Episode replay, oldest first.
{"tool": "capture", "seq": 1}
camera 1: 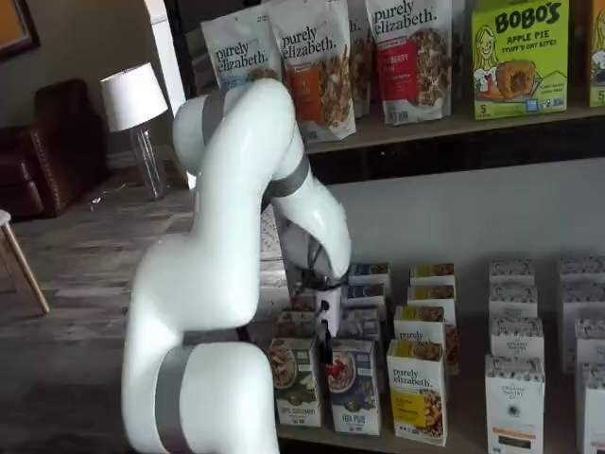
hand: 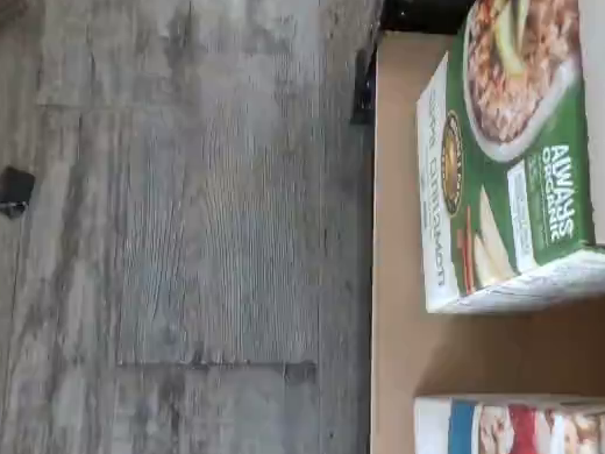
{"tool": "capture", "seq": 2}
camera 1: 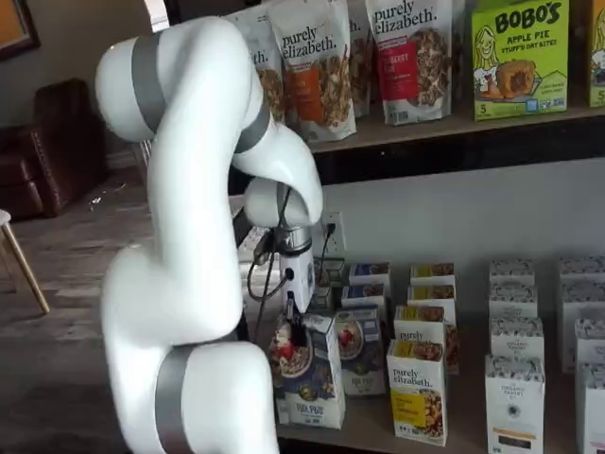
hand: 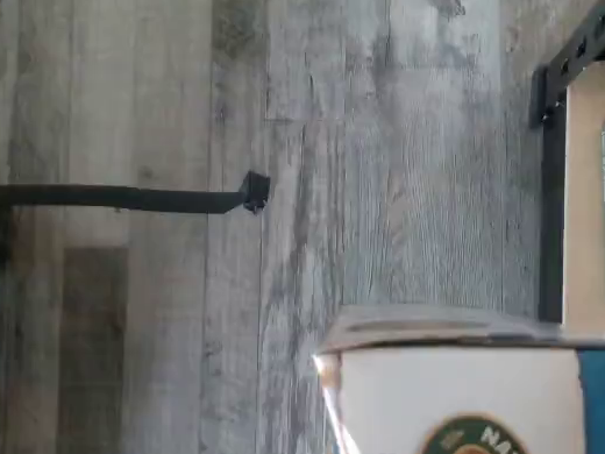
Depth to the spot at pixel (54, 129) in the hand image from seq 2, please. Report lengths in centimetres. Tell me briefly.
Around 62.6 centimeters.
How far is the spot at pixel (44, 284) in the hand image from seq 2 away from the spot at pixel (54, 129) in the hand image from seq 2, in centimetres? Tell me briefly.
About 13.4 centimeters, straight-line.
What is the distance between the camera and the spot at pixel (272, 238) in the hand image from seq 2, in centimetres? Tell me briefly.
59.3 centimeters from the camera.
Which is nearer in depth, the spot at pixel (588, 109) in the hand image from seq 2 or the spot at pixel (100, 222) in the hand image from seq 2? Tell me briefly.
The nearer one is the spot at pixel (588, 109) in the hand image from seq 2.
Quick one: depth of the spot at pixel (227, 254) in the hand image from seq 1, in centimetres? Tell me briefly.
Somewhere near 48.2 centimeters.
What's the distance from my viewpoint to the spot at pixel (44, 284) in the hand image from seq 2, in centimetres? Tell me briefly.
60.9 centimeters or so.
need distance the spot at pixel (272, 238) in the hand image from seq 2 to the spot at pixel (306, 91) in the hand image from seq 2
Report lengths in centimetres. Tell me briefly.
It's about 12.9 centimeters.
